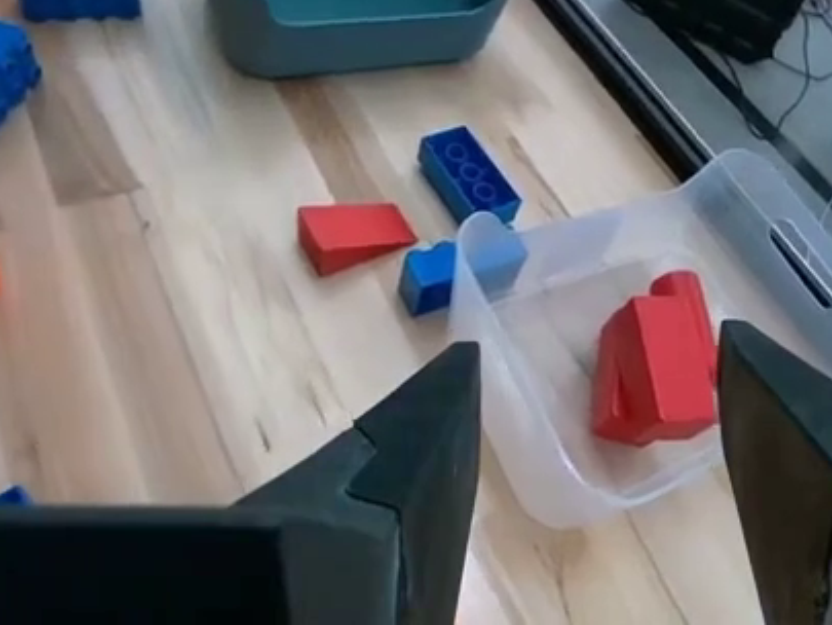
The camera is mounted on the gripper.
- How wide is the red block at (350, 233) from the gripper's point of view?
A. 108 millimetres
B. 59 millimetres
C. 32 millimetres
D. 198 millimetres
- C.
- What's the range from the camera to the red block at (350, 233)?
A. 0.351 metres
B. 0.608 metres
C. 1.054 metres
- A.
